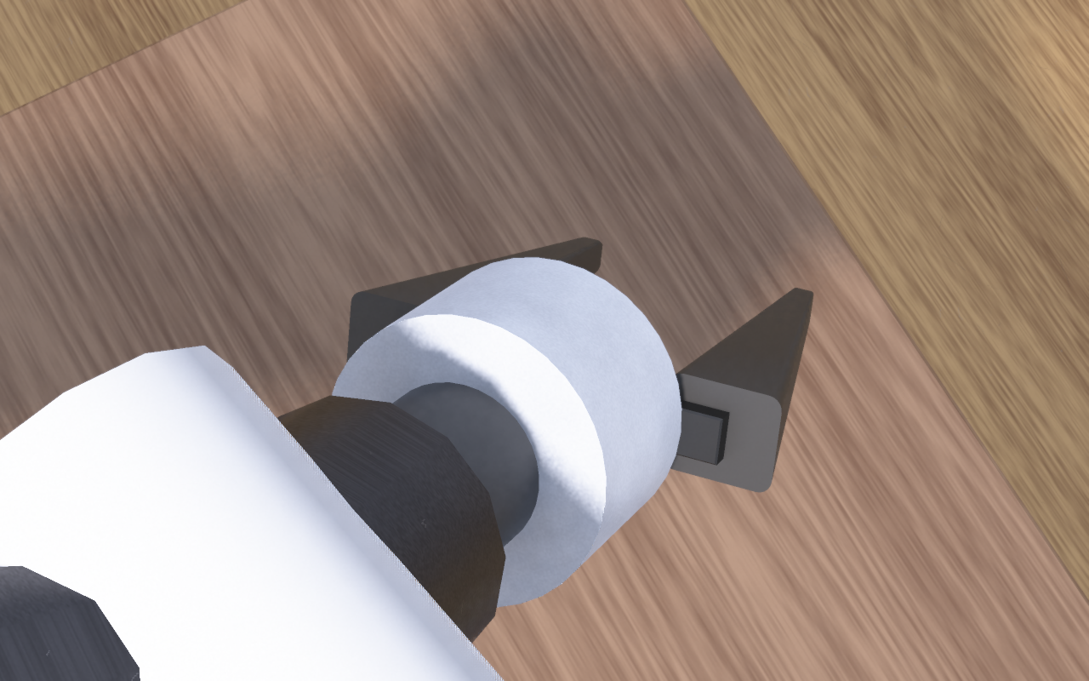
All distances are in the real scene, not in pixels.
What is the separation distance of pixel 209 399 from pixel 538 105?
51.5 centimetres

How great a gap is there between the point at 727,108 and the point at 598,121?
5.2 centimetres

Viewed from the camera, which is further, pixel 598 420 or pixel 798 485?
pixel 798 485

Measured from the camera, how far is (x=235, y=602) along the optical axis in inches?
17.43

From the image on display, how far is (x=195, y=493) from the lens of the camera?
45.4cm

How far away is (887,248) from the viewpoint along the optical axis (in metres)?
1.85

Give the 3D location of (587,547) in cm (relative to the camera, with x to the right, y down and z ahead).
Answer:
(1.0, 4.9, 57.6)

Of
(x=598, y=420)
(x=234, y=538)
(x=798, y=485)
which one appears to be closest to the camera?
(x=234, y=538)

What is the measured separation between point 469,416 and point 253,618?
127 millimetres

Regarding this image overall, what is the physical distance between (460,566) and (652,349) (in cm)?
11.1

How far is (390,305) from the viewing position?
644 millimetres

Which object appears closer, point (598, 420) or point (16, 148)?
point (598, 420)

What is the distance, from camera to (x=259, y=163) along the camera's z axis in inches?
37.85

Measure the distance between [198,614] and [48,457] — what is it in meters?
0.04

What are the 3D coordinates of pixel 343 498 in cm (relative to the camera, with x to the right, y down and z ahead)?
(-4.0, 3.2, 48.8)

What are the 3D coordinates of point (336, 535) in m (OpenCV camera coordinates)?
(-0.040, 0.037, 0.465)

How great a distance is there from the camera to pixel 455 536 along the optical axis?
20.09 inches

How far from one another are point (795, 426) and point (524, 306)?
0.36 meters

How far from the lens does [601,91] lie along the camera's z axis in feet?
3.20

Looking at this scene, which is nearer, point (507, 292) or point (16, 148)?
point (507, 292)

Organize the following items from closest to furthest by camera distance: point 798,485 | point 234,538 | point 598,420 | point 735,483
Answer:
point 234,538 < point 598,420 < point 735,483 < point 798,485

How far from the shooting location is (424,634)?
45.8cm

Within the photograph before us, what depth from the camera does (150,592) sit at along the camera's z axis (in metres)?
0.44
